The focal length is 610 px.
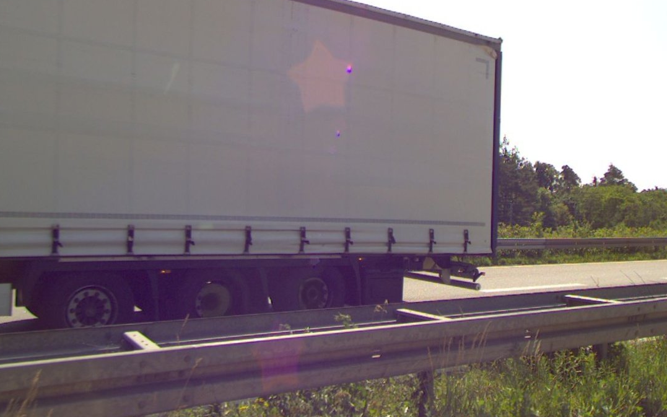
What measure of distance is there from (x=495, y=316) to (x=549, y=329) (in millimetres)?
712

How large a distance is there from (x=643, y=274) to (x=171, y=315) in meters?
11.7

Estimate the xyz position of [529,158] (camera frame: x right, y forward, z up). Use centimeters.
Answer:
(305, 949, 75)

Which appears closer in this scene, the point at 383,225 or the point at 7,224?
the point at 7,224

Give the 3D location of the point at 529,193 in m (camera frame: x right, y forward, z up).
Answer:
(3.04, 9.50, 0.23)

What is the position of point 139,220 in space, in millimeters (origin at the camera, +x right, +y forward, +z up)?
(-1981, 6212, -120)

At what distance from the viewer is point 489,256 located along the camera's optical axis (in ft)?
30.3

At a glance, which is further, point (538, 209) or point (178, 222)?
point (538, 209)

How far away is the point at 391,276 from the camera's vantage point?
8179 millimetres

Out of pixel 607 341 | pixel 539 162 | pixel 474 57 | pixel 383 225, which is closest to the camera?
pixel 607 341

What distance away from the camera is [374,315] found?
4446 mm

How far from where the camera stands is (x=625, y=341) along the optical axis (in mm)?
5020

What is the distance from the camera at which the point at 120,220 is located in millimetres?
6122

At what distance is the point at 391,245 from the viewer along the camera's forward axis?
7.96 meters

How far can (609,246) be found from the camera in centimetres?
2098

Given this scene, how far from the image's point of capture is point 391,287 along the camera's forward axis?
26.7ft

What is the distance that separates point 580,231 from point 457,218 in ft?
47.4

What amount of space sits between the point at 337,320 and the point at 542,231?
6110mm

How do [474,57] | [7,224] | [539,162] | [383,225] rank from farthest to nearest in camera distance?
[539,162] → [474,57] → [383,225] → [7,224]

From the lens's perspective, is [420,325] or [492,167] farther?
[492,167]

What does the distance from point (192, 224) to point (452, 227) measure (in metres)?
3.83

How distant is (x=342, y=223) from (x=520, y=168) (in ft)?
11.0

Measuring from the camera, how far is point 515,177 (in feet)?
30.4
